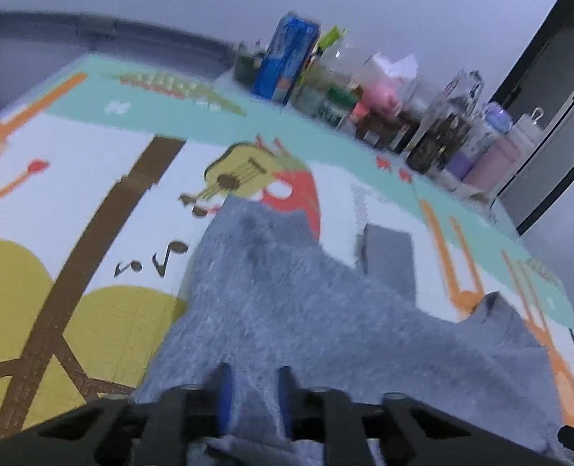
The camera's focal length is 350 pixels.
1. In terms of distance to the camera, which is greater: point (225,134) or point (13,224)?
Point (225,134), it's more distant.
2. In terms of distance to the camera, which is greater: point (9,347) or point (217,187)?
Point (217,187), it's more distant.
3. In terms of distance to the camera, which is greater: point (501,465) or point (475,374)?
Point (475,374), it's more distant.
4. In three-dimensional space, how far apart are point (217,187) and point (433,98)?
The distance is about 53.1 cm.
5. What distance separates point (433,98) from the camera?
Its depth is about 64.3 cm.
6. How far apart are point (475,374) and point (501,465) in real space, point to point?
About 26.0 cm.
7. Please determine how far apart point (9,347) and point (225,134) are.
35.5 cm
